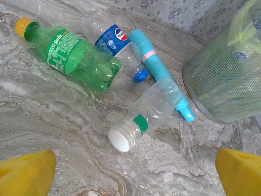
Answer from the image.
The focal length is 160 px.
How far from the camera would you say the table located at <61, 122> is?
[A] 13.1 cm
[B] 22.4 cm
=> [B]
Measure longest side of the green bottle located at <77, 57>.
[A] 9.3 cm
[B] 15.9 cm
=> [B]
What does the green bottle located at <77, 57> measure across?
[A] 1.2 cm
[B] 3.5 cm
[C] 2.1 cm
[D] 5.9 cm
=> [D]
Camera distance of the green bottle located at <77, 57>?
[A] 22.4 cm
[B] 43.1 cm
[C] 6.0 cm
[D] 11.6 cm
=> [A]
what is distance of the blue-labelled bottle located at <116, 41> to the camera
[A] 47.7 cm
[B] 28.2 cm
=> [B]
